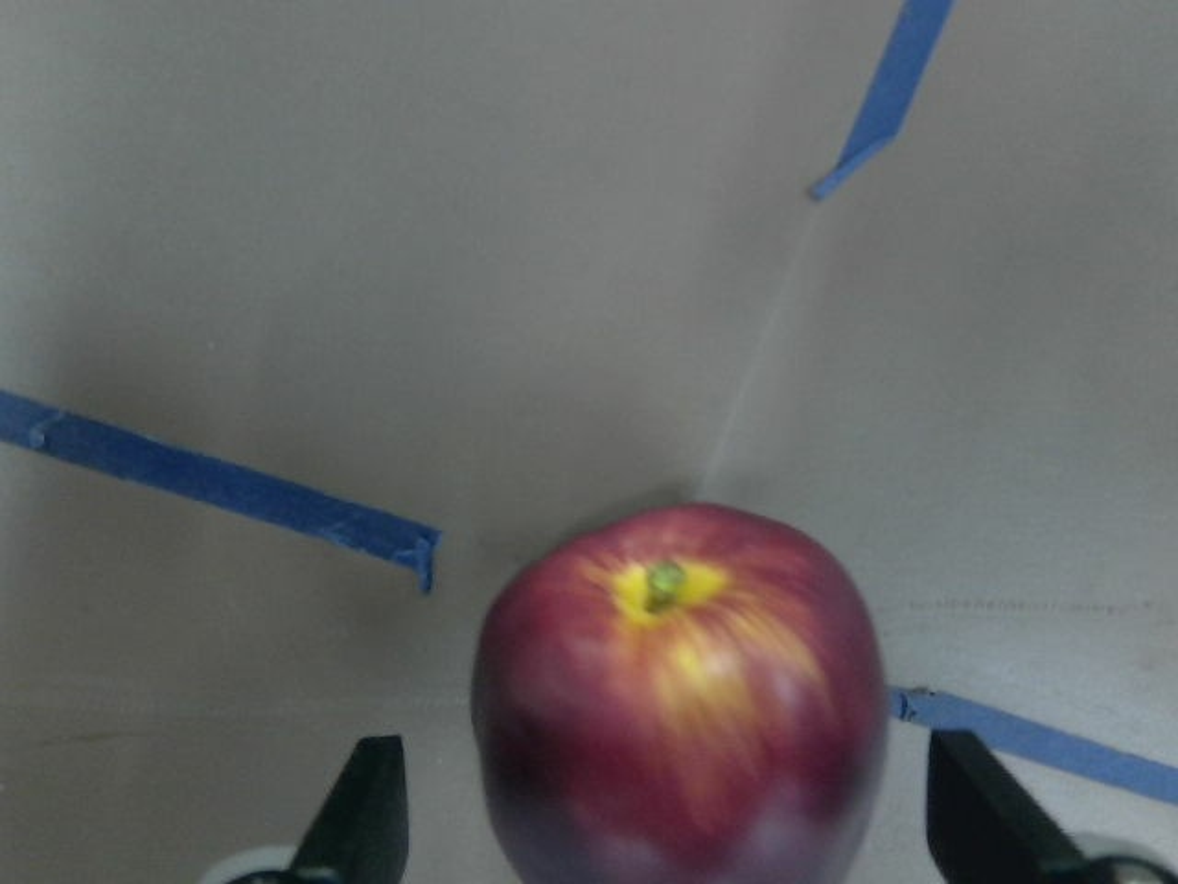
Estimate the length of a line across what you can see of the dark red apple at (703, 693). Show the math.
Actual span ≈ 8.1 cm
Endpoints: (473, 693), (884, 693)
Span in pixels = 884 - 473 = 411 px
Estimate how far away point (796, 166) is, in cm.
17.2
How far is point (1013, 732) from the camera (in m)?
0.219
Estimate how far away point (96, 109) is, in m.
0.154
